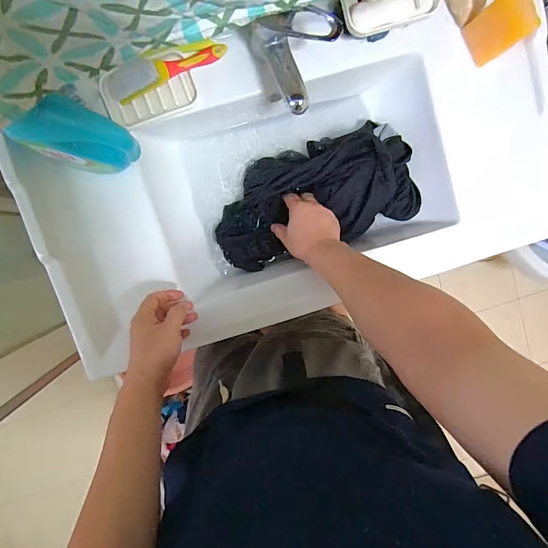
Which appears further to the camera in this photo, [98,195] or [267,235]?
[267,235]

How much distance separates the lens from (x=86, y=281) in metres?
0.574

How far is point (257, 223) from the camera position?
676 millimetres

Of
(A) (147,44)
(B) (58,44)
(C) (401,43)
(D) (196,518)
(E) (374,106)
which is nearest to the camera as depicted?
(B) (58,44)

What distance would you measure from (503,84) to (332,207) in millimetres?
320

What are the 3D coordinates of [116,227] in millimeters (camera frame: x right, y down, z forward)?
(-244, -73, 585)

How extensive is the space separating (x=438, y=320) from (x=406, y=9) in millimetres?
465

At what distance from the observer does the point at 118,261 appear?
0.591 meters

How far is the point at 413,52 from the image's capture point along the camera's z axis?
1.954ft

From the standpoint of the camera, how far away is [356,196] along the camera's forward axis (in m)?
0.633

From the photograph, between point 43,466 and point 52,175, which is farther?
point 43,466

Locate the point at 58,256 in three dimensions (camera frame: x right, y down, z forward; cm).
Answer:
(-31.6, -2.5, 55.3)

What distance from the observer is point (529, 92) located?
0.586 metres

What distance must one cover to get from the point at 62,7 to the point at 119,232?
38.9 centimetres

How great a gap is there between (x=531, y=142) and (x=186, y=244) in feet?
1.931

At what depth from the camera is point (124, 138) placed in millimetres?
487

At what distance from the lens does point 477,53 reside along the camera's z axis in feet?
1.910

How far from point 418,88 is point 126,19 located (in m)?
0.511

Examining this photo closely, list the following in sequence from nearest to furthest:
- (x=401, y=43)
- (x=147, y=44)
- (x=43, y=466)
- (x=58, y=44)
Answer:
(x=58, y=44) → (x=147, y=44) → (x=401, y=43) → (x=43, y=466)

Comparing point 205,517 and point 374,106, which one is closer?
point 205,517

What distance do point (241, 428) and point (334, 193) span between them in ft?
1.294

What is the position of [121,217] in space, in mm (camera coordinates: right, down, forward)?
(-237, -88, 585)

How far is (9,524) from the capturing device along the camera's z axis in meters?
1.441
